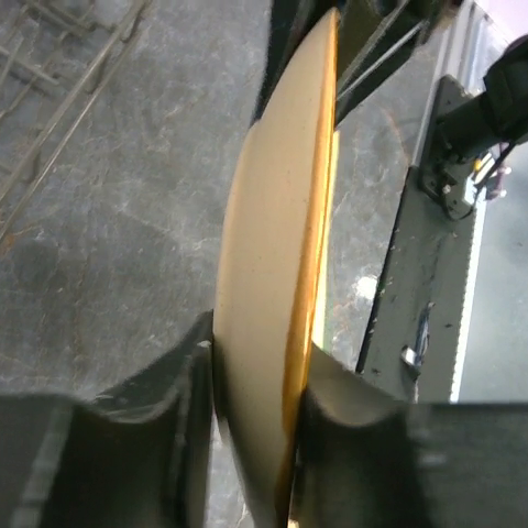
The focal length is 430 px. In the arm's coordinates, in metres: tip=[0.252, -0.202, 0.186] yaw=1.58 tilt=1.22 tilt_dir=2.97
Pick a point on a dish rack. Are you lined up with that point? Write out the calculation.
Dish rack: at (43, 72)
Going straight down, the gripper lands at: (138, 359)
Offset right in the picture: about -0.087 m
Offset up in the picture: about 0.207 m
Picture right, in the arm's axes = (cos(yaw), sin(yaw)) = (cos(1.58), sin(1.58)) = (-0.009, 1.000)
Picture up, in the arm's axes = (-sin(yaw), cos(yaw)) = (-1.000, -0.009)
Move = offset right * picture right + offset up * picture up = -0.087 * (-0.009, 1.000) + 0.207 * (-1.000, -0.009) = (-0.206, -0.089) m
Goal = tip + move = (0.252, -0.202) + (-0.206, -0.089) = (0.046, -0.291) m
Distance to move = sqrt((-0.206)^2 + (-0.089)^2) = 0.224 m
Lined up (within 0.02 m)? 0.224 >= 0.02, so no
